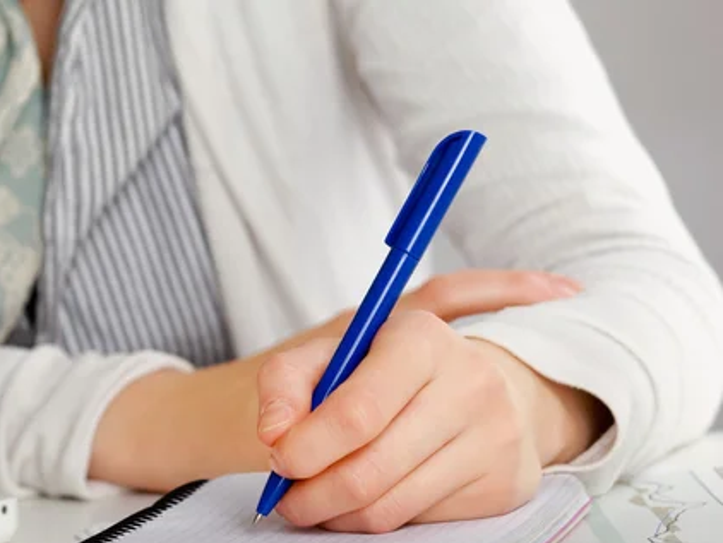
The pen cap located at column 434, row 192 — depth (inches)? 29.7in.
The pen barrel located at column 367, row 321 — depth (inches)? 30.4in.
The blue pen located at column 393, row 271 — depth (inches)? 29.9in.
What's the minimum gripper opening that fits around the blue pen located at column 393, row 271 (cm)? 1.0cm.
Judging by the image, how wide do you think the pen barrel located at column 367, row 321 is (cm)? 0.9cm.
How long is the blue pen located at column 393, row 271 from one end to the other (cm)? 14.5cm.
